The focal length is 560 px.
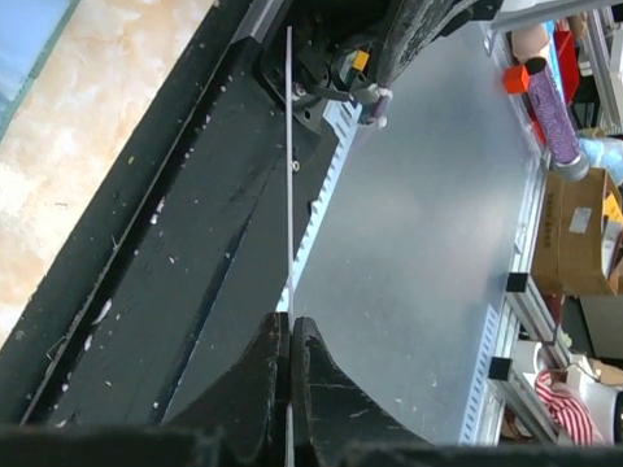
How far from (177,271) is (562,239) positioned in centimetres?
264.3

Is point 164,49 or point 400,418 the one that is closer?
point 164,49

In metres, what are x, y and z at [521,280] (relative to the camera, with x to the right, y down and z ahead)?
(0.281, 0.064, 0.764)

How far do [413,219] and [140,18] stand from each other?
329 millimetres

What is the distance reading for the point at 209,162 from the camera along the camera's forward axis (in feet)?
1.135

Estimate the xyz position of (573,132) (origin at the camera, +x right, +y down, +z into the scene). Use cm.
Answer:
(38.8, -14.9, 85.5)

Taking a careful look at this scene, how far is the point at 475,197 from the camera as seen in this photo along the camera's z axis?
0.682 meters

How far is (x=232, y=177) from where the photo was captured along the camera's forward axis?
36.0 centimetres

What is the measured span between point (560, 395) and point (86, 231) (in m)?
0.781

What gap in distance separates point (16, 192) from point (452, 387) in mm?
506

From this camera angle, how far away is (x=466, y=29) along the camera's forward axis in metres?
0.672

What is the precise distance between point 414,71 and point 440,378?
0.316 m

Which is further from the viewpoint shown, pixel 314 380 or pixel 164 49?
pixel 164 49

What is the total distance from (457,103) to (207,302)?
0.431 m

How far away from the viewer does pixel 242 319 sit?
0.357m

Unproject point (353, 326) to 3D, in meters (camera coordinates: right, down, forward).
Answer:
(0.034, 0.077, 0.465)

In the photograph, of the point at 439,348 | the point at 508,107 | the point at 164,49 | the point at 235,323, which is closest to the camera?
the point at 164,49

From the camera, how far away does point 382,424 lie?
75mm

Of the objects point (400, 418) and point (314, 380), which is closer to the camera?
point (314, 380)

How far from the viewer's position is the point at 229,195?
1.169 feet

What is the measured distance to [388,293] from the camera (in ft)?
1.681

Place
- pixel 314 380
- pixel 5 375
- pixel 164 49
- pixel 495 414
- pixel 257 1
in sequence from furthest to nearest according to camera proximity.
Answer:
pixel 495 414
pixel 257 1
pixel 164 49
pixel 5 375
pixel 314 380

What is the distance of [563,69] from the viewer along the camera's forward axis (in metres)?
1.018
